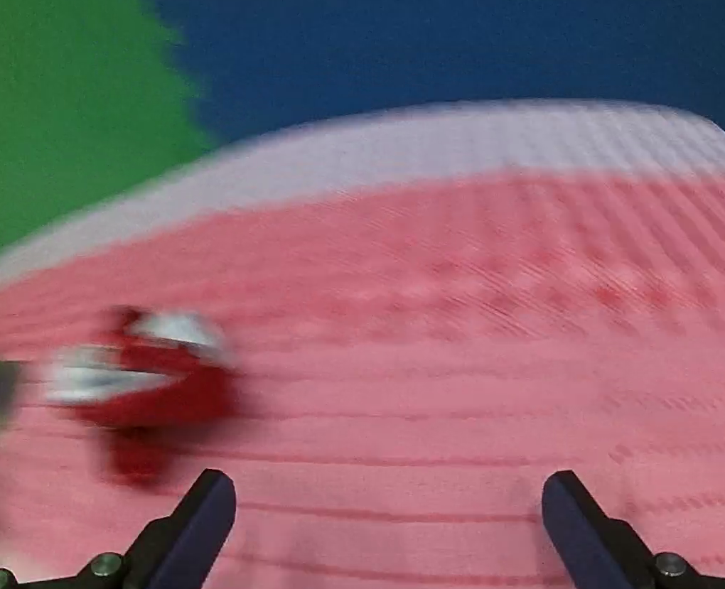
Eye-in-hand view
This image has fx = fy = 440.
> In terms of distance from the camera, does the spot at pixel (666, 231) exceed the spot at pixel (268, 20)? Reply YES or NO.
NO
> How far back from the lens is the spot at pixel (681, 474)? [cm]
11.0cm
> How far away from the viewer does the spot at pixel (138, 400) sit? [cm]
16.0cm
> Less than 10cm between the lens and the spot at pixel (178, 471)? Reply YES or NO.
NO
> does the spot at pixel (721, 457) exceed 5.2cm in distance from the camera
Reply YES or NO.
YES
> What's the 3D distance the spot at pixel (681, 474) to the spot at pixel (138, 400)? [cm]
21.0cm
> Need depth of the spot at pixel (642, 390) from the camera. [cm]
14.1cm
